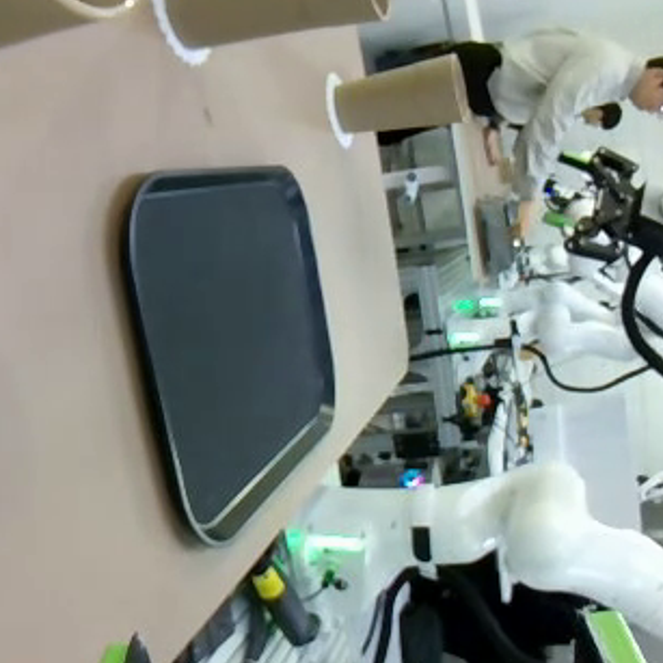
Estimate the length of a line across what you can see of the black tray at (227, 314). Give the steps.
Real size ≈ 26.1 cm
Edges: (202, 170), (262, 500)
Size in pixels = √((262 - 202)² + (500 - 170)²) = 335 px
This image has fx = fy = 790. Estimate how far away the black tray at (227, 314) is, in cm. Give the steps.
Distance from the camera = focal length · real size / size in pixels = 790 · 26.1 / 335 = 61.5 cm
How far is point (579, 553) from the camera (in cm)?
92.4
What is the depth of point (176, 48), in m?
0.567
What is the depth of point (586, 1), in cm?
398.5
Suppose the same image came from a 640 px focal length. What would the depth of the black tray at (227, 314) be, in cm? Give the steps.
Distance from the camera = focal length · real size / size in pixels = 640 · 26.1 / 335 = 49.9 cm
